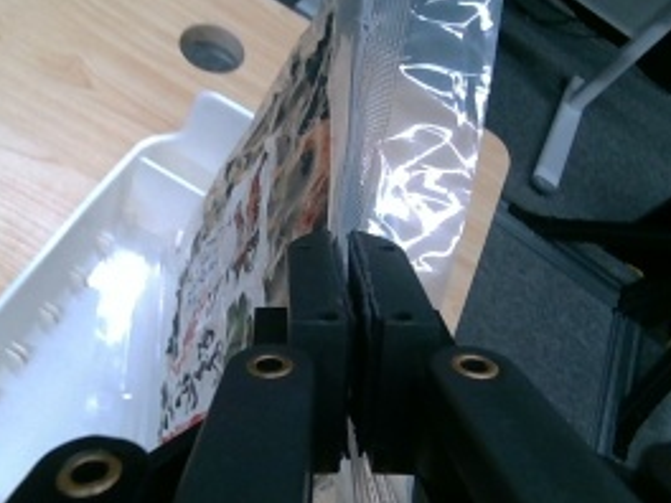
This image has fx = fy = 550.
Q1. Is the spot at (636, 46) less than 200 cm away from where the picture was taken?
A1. Yes

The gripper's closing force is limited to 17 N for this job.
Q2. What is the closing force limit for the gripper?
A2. 17 N

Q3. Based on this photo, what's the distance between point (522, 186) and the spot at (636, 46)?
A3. Looks like 44 cm.

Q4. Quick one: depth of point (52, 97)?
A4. I'd say 34 cm.

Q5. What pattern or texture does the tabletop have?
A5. The tabletop has a light wood grain pattern.

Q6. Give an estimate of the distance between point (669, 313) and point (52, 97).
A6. It comes to 129 cm.

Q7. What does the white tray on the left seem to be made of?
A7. The white tray seems to be made of smooth, shiny plastic.

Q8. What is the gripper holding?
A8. A printed, shiny bag

